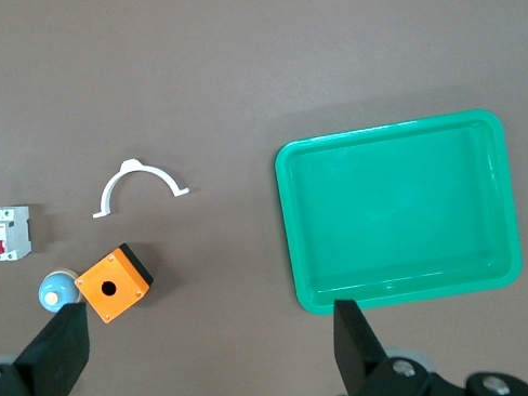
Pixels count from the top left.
Q1. If a marble started at the green tray near [398, 211] and rolled straight toward the right edge of the photo, would it cross the photo's centre line?
A1. no

Q2. If the white curved clip were pushed sideways toward the image's nearest edge, would it go right or left?
A2. left

